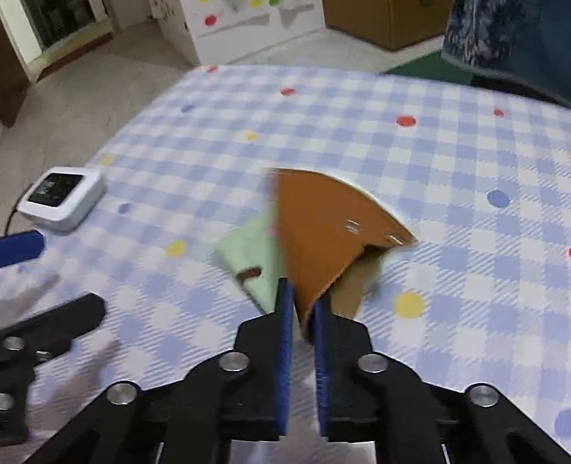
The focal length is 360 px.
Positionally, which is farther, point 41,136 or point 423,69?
point 41,136

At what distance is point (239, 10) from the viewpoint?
4.062 ft

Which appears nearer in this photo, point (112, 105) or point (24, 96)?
point (112, 105)

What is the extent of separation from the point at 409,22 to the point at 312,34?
0.48 meters

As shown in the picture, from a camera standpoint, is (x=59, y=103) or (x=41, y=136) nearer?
(x=41, y=136)

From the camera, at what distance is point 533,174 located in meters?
0.20

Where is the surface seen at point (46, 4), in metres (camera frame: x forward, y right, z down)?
(2.582, -2.548, -2.276)

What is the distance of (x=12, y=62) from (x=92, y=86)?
43.15 inches

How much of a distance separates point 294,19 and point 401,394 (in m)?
1.61

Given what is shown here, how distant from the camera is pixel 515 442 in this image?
5.2 centimetres

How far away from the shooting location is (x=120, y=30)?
240.9cm

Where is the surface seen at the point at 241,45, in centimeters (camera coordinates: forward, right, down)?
(135.1, -19.1, -76.7)

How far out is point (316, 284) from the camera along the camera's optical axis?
4.78 inches

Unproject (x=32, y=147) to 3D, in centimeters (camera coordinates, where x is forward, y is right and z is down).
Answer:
(138.1, -121.5, -37.2)

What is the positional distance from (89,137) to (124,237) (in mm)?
1305

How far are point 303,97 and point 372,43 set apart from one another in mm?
1219

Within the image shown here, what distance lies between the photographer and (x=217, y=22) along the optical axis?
48.78 inches

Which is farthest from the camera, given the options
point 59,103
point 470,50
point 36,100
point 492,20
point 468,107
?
point 36,100

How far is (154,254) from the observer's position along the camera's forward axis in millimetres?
216

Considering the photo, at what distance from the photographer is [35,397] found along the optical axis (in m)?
0.16

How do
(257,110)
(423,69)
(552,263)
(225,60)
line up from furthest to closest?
(225,60)
(423,69)
(257,110)
(552,263)

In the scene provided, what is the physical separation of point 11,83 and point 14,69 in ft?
0.59

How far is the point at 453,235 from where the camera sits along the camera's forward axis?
18.4 centimetres
